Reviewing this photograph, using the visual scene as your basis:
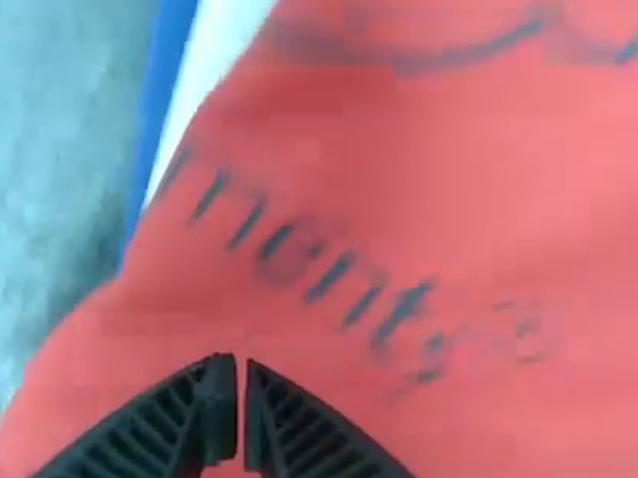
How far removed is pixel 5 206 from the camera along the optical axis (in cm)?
17.4

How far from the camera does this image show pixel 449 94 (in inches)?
6.11

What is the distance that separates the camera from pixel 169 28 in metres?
0.162

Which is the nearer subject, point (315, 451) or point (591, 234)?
point (315, 451)

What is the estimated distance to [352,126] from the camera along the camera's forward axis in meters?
0.156

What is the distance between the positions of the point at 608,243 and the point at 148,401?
0.347 feet

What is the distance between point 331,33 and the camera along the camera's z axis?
0.513 feet

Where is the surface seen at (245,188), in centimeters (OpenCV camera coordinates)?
(-1.7, -1.2, 15.7)

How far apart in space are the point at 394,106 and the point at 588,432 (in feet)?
0.284

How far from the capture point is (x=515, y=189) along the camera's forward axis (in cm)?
15.6

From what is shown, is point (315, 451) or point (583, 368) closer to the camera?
point (315, 451)

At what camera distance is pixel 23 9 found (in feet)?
0.547

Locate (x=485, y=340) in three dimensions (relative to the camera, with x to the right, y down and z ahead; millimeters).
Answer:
(38, 23, 160)

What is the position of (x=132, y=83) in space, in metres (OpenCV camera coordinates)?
(-0.045, -0.038, 0.168)

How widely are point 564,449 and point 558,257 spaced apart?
0.045 m

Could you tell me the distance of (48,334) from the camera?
6.99 inches

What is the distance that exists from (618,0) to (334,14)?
0.198ft

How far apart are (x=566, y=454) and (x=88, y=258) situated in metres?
0.125

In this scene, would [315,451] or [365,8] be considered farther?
[365,8]

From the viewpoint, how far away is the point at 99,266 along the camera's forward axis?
6.87 inches

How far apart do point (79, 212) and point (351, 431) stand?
98 millimetres
